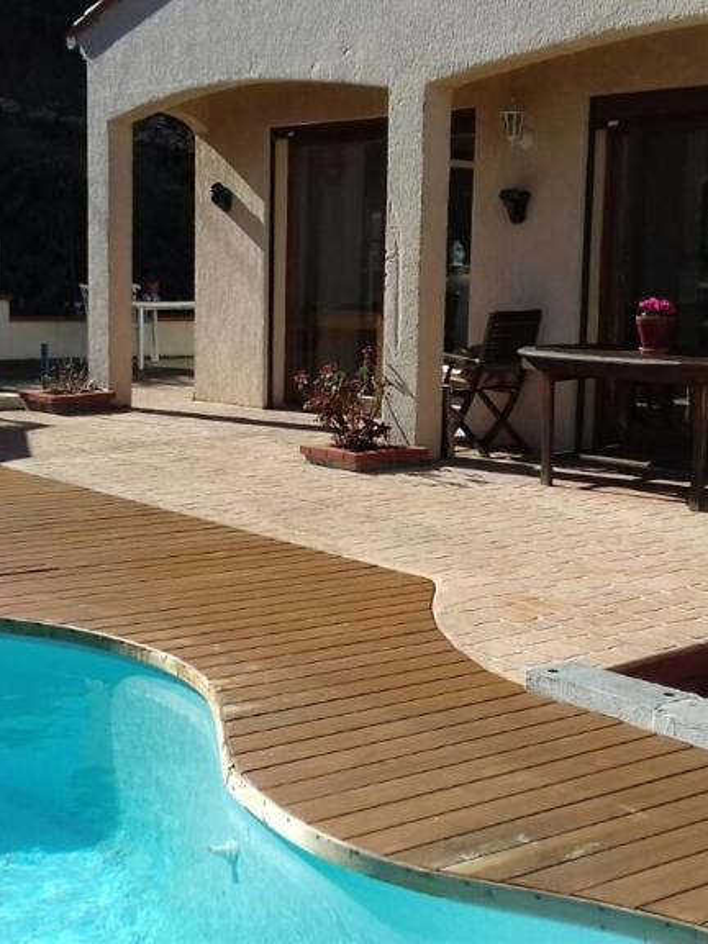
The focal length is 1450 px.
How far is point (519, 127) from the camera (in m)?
10.11
